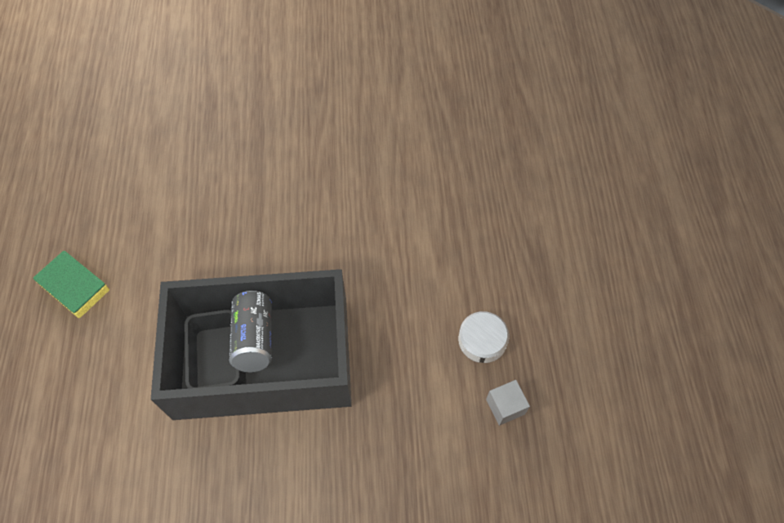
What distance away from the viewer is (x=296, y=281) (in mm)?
1165

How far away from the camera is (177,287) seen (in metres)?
1.15

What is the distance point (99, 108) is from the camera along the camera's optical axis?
1.48 m

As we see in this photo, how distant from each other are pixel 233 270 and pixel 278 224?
0.410ft

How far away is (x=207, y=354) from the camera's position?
1218mm

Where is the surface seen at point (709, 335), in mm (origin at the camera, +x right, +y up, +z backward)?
(561, -131, -1237)

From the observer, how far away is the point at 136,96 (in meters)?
1.50

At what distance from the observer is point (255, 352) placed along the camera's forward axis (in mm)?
1089

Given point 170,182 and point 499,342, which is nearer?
point 499,342

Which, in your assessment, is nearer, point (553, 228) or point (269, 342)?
point (269, 342)

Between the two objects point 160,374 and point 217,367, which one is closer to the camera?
point 160,374

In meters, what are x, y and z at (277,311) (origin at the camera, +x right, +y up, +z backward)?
(-0.206, -0.090, -1.258)

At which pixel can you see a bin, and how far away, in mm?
[210,351], 1220 mm

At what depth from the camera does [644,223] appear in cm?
134.4

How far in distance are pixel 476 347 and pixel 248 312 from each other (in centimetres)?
38.6

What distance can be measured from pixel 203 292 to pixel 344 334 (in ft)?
0.84

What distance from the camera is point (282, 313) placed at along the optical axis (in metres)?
1.26

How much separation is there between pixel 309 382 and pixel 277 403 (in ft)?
0.30
